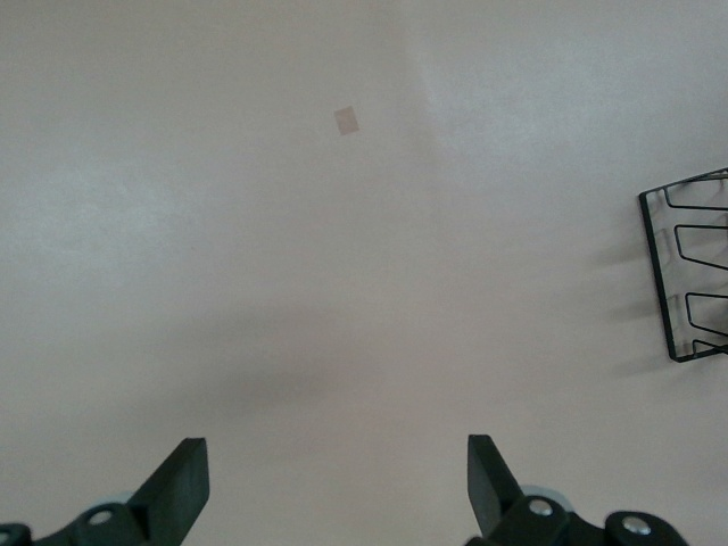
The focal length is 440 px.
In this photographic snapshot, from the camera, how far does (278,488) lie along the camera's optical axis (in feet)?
2.009

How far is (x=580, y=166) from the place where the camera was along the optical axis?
535 millimetres

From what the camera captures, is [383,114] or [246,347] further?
[246,347]

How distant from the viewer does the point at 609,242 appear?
0.548m

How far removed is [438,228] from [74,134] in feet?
1.533

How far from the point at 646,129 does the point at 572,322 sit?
0.250 m

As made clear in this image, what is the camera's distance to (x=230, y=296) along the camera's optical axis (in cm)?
57.1

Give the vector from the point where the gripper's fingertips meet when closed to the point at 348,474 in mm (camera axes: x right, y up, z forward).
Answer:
(-16, -210, 442)

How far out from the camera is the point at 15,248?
567 mm

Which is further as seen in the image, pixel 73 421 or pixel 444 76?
pixel 73 421

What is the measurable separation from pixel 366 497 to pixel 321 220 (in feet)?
1.270

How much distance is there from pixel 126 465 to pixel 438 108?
0.635 m

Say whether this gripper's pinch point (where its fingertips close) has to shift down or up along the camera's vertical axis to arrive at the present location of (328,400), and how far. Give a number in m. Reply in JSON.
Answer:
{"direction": "down", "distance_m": 0.102}

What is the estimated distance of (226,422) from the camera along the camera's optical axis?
599mm

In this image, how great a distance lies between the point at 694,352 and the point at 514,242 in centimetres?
27.7

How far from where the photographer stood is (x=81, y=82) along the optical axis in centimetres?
53.3

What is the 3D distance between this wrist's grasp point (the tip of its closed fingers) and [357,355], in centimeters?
41.7

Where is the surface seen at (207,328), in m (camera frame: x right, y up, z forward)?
(-0.210, -0.066, 0.578)

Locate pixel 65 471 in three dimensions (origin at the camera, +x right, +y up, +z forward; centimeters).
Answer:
(-42.6, -27.3, 61.6)

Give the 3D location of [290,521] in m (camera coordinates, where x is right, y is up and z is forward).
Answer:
(-0.109, -0.345, 0.620)

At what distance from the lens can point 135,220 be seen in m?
0.558

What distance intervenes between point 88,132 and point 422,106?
41.4 cm

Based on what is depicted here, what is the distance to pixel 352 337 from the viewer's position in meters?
0.575

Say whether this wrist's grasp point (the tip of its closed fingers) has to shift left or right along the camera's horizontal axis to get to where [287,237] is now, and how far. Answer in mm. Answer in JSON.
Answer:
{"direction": "left", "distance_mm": 91}

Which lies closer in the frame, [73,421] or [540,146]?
[540,146]
